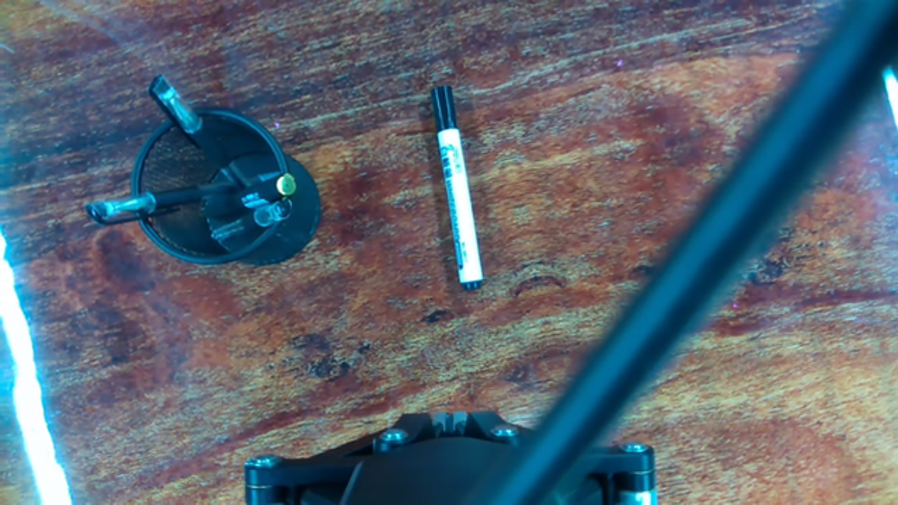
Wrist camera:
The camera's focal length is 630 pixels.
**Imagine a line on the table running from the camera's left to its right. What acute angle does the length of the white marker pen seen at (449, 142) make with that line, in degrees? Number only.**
81

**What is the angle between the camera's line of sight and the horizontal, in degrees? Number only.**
86

